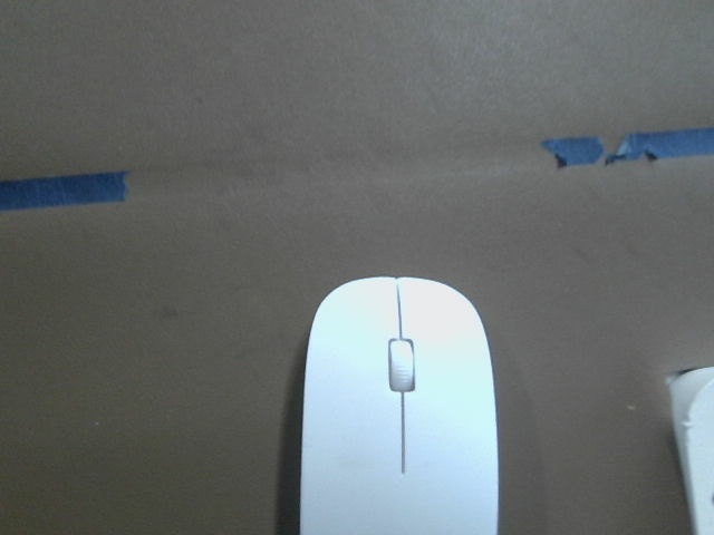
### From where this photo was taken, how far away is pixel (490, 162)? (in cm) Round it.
about 18 centimetres

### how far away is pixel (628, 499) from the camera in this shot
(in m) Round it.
about 0.17 metres

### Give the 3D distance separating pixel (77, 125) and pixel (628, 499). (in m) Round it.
about 0.22 metres

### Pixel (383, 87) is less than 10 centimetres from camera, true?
no

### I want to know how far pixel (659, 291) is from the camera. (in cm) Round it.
about 18 centimetres

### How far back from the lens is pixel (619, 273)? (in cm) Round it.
about 18 centimetres

